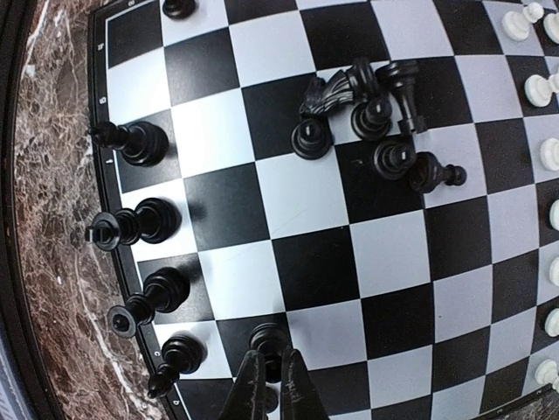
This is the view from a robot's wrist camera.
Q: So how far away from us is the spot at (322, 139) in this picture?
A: 105mm
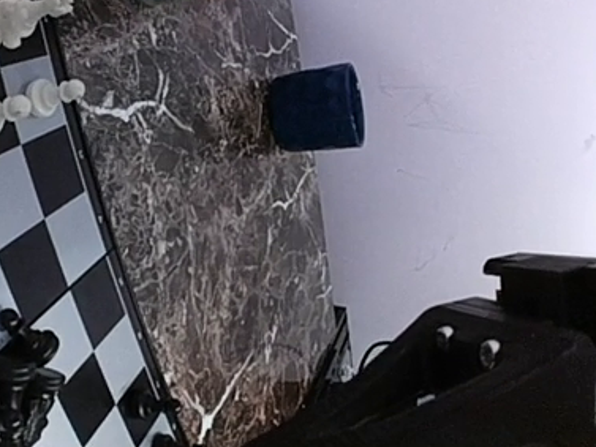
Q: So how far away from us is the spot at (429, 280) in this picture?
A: 803mm
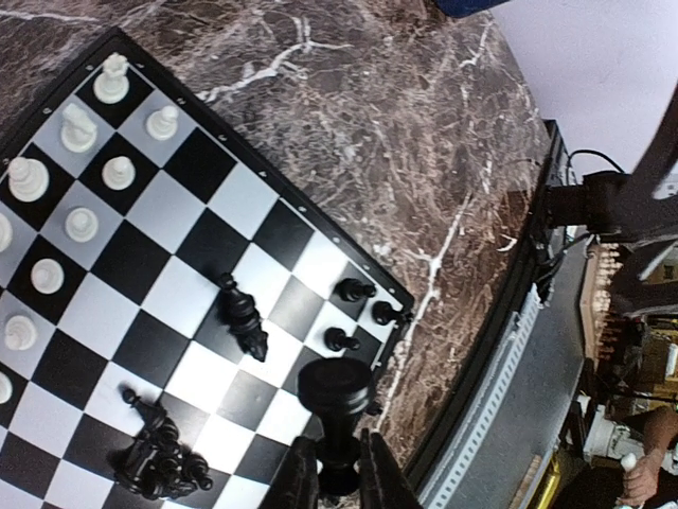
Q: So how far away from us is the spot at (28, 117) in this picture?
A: 124mm
